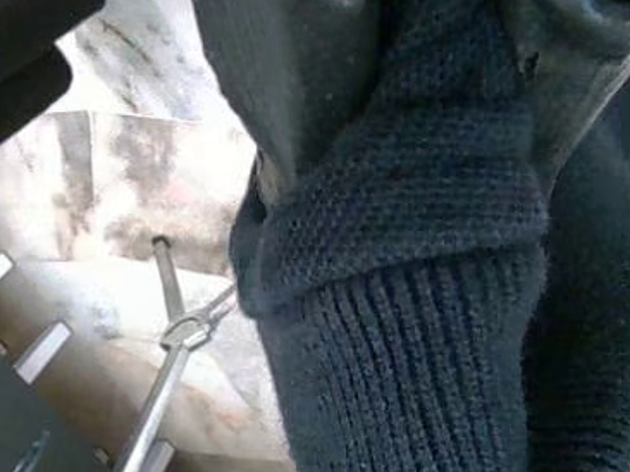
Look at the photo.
Give the depth of pixel <162, 197> relative to the camera. Roughly is fine. Reply in plain English.
112 centimeters from the camera.

Tell me if pixel <59, 260> is farther away than pixel <150, 183>. True or false?
true

Pixel <155, 99>: how much farther than pixel <346, 395>? Roughly is fine. Reply in plain English.
Roughly 96 centimeters farther from the camera.

Give me the range from the camera to pixel <250, 302>. Roughly is fine. Reply in plain English.
Its depth is about 7 centimeters.

How far does pixel <107, 200> lie from the point of view of this shot? Roughly is fine. Reply in plain English.
It's 116 centimeters away.

